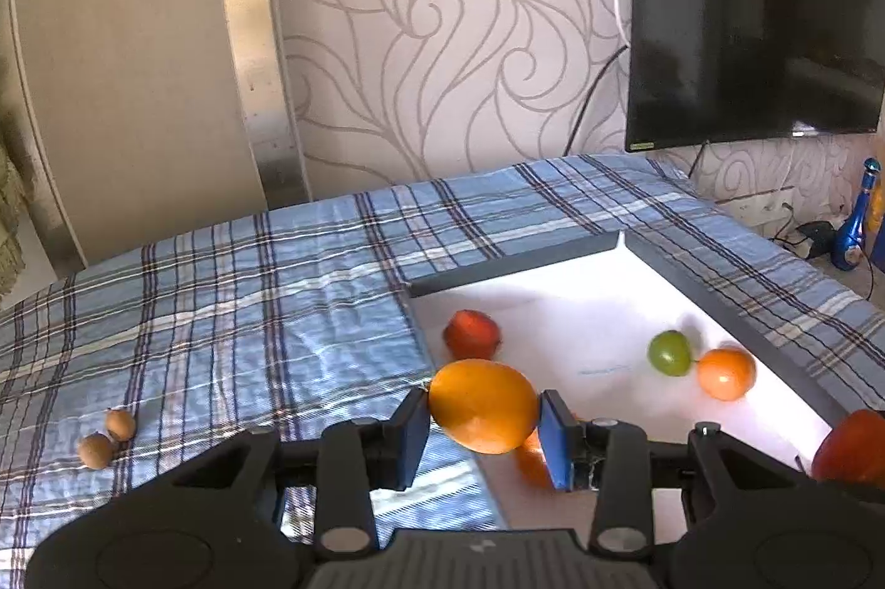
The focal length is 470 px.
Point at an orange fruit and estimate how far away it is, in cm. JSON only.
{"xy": [484, 404], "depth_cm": 13.6}
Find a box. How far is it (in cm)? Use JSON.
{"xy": [580, 316], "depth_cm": 32.0}
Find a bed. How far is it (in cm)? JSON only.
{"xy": [248, 300], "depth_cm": 36.6}
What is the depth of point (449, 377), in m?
0.143
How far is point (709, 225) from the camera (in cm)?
42.9
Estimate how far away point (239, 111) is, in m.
0.458
